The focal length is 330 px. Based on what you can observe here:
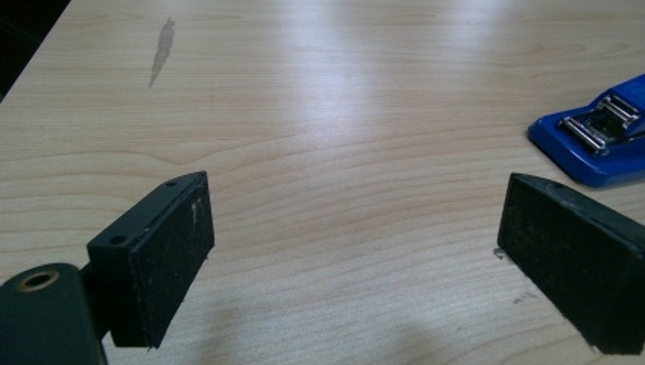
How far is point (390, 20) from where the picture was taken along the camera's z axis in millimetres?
284

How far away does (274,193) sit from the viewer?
0.148 meters

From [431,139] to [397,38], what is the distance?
0.393 ft

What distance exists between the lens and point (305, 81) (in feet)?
0.686

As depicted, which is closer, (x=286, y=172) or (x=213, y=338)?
(x=213, y=338)

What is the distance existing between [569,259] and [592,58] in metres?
0.293

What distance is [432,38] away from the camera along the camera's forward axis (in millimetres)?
270

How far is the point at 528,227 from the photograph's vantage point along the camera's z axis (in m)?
0.083

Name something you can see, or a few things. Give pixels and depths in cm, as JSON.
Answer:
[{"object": "stapler", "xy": [601, 140], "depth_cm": 17.0}]

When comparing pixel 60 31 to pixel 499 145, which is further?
pixel 60 31

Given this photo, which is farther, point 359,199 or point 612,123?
point 612,123

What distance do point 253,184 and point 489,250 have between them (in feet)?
0.350

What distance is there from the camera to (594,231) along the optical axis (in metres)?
0.066

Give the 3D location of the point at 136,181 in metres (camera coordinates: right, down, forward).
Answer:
(-0.082, 0.000, 0.145)

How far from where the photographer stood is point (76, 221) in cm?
12.9

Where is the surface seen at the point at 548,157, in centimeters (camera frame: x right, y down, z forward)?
(12.7, -1.4, 18.4)

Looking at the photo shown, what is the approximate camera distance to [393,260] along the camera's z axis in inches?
5.20

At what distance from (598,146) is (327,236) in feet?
0.488
